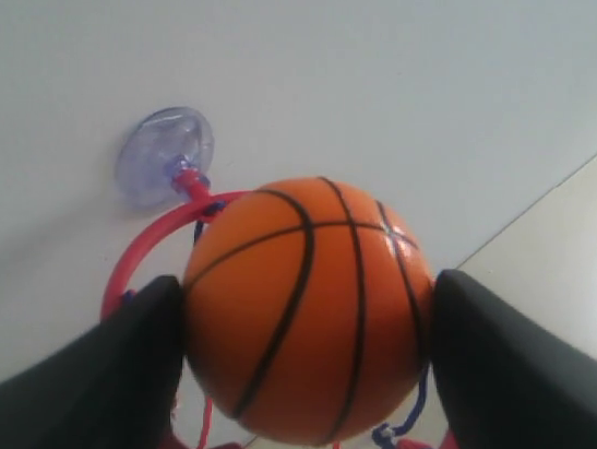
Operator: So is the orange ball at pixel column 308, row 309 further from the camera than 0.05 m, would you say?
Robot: yes
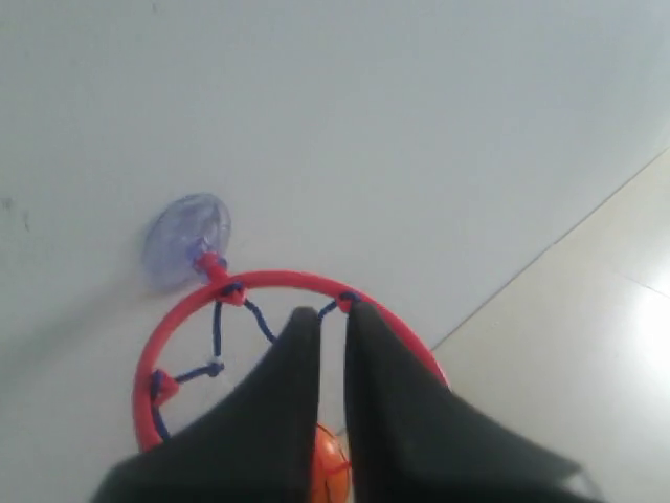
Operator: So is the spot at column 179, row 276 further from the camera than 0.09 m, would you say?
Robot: yes
